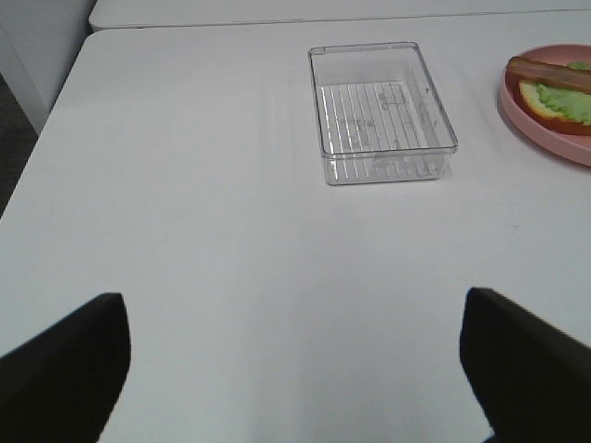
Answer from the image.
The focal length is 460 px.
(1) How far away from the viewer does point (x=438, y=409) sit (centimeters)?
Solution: Its depth is about 34 cm.
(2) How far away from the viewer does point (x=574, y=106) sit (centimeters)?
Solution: Its depth is about 51 cm.
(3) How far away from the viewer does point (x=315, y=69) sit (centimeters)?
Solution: Its depth is about 57 cm.
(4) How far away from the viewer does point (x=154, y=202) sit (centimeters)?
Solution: Its depth is about 47 cm.
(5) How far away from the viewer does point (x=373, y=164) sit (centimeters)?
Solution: Its depth is about 47 cm.
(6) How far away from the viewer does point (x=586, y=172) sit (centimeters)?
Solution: Its depth is about 48 cm.
